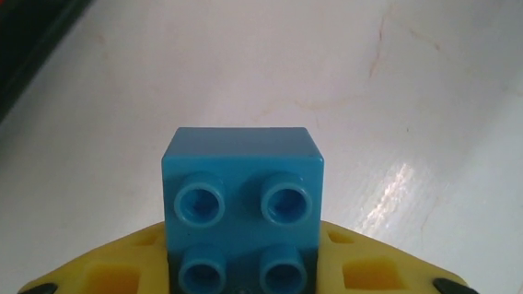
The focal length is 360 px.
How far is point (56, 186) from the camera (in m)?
0.186
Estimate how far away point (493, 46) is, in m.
0.211
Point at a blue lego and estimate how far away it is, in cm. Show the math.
Position in the image: (242, 187)
Edge pixels: (166, 229), (319, 229)
Span in the image = 319 - 166 = 153 px
Physical span ~ 3.0 cm
Depth = focal length * physical span / span in the image = 360 * 3.0 / 153 = 7.1 cm
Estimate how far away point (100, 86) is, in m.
0.192
